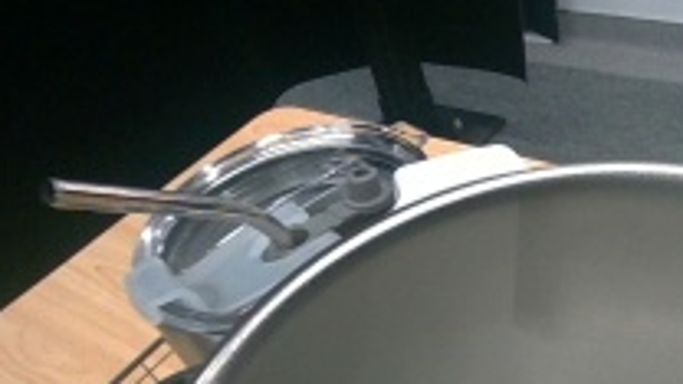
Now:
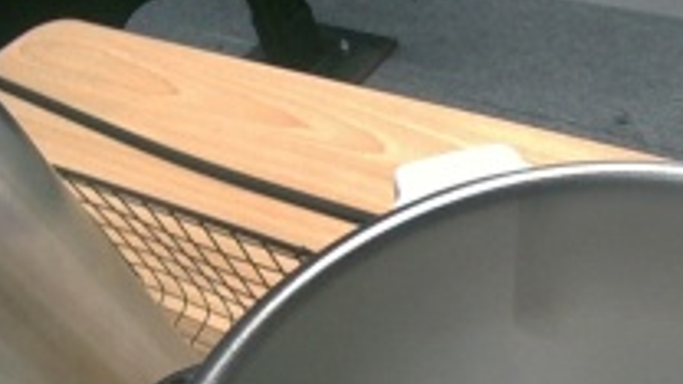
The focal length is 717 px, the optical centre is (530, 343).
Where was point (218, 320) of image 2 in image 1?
hidden
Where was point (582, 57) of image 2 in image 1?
[678, 133]
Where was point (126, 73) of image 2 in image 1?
hidden
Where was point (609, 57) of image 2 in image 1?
out of view
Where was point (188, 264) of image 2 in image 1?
hidden
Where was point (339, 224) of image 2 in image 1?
hidden
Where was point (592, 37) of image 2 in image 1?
out of view
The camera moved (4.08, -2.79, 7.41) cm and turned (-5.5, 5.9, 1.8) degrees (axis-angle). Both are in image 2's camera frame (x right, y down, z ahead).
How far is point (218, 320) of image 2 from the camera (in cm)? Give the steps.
Match in image 1: hidden, so can't triangulate
Estimated depth ≈ 30.2 cm
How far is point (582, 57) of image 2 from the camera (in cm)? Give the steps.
Match in image 1: (678, 133)
Lens distortion: small
Without the rotation = (678, 133) rotated by (5.5, -5.9, -1.8) degrees = (598, 56)
Shift in x = 598 - 582 = 16 px
Pixels from centre = 598 - 530 = 68 px
Depth = (focal length * move right - pixels from centre * move ahead) / shift = (717 * 4.08 - 68 * 7.41) / 16 = (2925.36 - 503.88) / 16 = 2421.48 / 16 = 151.3 cm
